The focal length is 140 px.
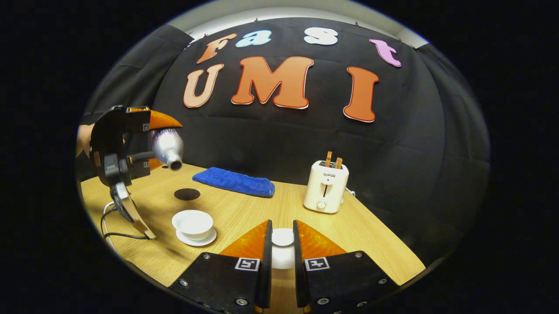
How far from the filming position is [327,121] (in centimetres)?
55.3

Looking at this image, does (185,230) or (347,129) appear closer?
(185,230)

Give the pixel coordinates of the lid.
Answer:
[282,237]

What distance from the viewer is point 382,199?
0.591 metres

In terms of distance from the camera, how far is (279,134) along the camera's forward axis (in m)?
0.608

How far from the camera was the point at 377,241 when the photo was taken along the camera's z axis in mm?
240

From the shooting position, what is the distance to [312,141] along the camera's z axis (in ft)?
1.949

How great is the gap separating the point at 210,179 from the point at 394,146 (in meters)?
0.876

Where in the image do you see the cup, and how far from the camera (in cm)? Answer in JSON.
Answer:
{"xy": [192, 223], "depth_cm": 20.5}

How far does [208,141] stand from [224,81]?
379 millimetres

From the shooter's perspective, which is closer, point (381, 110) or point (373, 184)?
point (381, 110)

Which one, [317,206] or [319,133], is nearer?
[317,206]

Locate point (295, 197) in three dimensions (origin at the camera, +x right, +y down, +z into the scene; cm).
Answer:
(6.0, 16.8, 53.2)

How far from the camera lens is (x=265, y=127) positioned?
1.999 ft

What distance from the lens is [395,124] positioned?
19.04 inches

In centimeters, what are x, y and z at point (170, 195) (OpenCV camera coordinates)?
(-37.8, 13.7, 35.2)

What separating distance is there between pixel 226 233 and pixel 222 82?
75.1cm

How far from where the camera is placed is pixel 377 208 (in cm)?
60.8

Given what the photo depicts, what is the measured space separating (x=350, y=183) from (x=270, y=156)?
0.419 meters
